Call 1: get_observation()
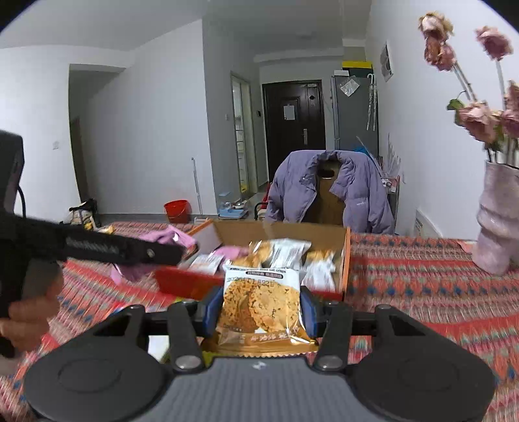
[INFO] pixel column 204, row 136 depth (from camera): 2.68 metres
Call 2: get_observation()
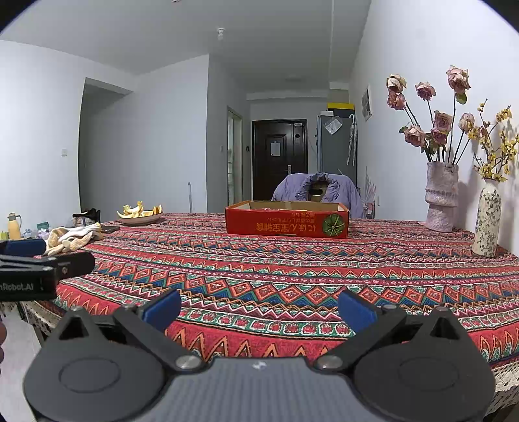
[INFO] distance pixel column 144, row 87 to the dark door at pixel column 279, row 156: 3.03 metres
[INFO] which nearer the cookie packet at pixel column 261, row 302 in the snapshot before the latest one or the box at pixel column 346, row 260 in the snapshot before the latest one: the cookie packet
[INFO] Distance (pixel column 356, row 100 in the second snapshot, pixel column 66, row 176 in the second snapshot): 3.79 metres
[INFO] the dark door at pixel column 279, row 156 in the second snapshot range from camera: 4.90 metres
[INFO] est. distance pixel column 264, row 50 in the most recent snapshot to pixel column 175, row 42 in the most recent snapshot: 1.23 metres
